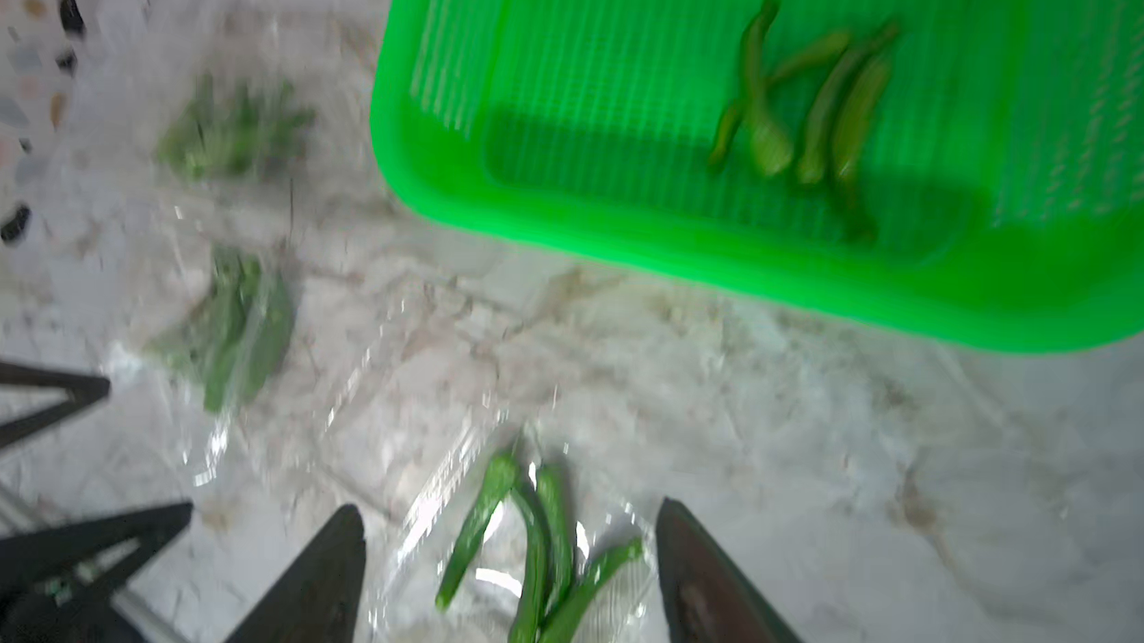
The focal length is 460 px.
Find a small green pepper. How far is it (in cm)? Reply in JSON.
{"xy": [503, 471], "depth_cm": 31.3}
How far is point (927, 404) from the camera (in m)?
0.262
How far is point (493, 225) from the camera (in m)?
0.248
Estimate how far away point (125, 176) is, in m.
0.479
